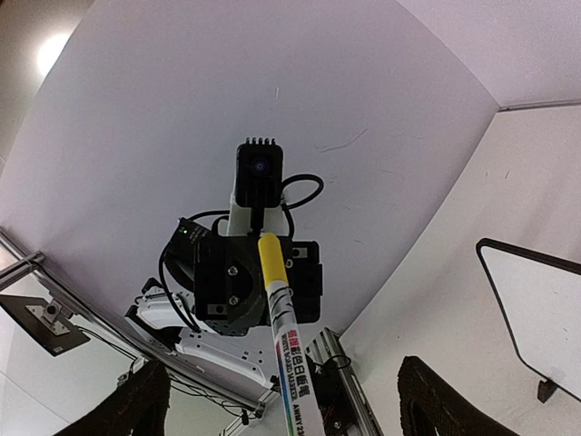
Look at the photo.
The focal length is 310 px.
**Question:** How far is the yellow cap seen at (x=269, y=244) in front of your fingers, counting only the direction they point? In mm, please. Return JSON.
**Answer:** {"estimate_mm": 80}

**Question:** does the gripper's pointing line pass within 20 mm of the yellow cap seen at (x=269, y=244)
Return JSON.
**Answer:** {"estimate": true}

